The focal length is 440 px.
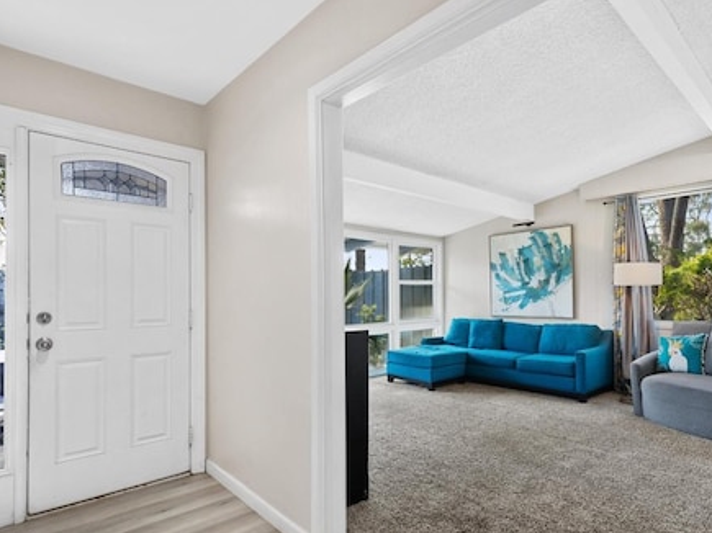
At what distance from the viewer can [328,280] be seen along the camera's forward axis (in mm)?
1948

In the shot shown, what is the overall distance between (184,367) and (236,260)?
834 mm

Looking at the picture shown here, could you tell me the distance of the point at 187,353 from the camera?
2883 mm

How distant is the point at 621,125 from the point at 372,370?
14.0 ft

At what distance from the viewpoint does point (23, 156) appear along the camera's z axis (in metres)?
2.43

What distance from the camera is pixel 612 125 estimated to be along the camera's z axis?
157 inches

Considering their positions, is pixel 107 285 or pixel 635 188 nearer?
pixel 107 285

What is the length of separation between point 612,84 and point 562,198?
257 cm

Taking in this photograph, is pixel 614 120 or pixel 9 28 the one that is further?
pixel 614 120

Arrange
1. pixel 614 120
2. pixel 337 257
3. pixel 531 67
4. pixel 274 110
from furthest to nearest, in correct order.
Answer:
pixel 614 120, pixel 531 67, pixel 274 110, pixel 337 257

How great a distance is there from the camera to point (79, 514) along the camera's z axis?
7.62 ft

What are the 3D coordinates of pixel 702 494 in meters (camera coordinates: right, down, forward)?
(1.98, 1.30, 2.32)

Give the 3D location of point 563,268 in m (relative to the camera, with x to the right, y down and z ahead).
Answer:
(2.74, 0.05, 5.62)

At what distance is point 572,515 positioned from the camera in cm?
212

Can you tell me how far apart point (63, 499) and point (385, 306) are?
4755mm

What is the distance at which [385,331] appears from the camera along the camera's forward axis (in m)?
6.53

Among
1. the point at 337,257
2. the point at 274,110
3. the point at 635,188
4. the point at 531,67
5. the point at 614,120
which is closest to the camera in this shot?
the point at 337,257

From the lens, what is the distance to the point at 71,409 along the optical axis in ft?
8.06

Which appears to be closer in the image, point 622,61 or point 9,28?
point 9,28

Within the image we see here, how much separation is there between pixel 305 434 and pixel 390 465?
1154mm

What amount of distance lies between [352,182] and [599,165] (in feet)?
9.59

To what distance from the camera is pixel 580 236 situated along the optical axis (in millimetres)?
5541

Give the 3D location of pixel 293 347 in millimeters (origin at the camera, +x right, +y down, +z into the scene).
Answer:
(-294, 396, 2099)
